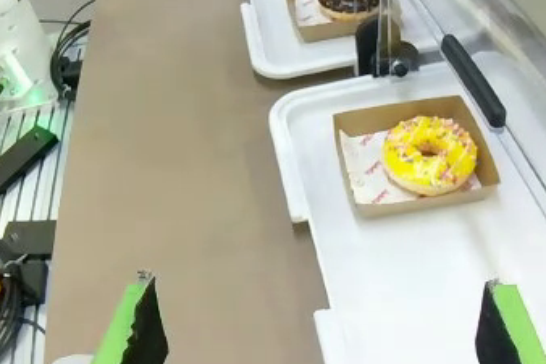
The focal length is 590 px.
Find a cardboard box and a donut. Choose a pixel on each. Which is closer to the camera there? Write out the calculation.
Cardboard box: at (382, 117), depth ≈ 62.2 cm
Donut: at (428, 157), depth ≈ 56.1 cm
Depths: 56.1 < 62.2
Closer: donut
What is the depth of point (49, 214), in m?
0.80
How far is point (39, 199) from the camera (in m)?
0.83
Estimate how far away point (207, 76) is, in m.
0.75
